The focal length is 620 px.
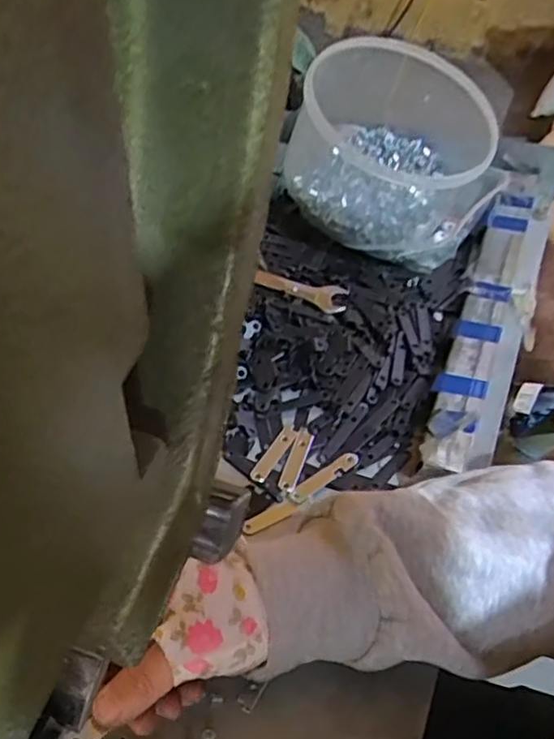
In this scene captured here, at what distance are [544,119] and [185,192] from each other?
2296 mm

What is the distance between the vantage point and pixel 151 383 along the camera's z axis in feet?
0.51

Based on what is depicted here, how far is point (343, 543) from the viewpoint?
29.4cm

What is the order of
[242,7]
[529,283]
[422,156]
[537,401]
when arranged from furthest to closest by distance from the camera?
[537,401], [422,156], [529,283], [242,7]

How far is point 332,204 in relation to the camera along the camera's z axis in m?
0.57

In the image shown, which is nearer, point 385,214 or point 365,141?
point 385,214

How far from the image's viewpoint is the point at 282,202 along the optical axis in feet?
2.04

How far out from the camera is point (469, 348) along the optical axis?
49.4 centimetres

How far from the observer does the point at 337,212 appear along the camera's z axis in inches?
22.24

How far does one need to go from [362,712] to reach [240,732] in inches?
2.64

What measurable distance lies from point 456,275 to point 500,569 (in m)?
0.32

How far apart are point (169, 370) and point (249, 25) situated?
0.211ft

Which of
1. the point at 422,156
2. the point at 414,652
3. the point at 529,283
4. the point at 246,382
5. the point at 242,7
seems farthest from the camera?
the point at 422,156

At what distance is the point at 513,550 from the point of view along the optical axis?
309 millimetres

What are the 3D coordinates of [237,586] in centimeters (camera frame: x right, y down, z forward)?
(-1.8, 9.7, 26.4)

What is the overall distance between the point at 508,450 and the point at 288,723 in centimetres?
80.8

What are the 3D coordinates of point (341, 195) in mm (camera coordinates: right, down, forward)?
(41, -121, 579)

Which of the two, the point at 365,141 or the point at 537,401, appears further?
the point at 537,401

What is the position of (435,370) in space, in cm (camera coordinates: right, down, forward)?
(10.7, 1.2, 49.5)

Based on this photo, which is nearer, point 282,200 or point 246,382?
point 246,382

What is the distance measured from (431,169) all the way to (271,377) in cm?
26.3

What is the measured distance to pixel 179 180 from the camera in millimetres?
149

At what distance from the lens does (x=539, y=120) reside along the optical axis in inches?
87.13
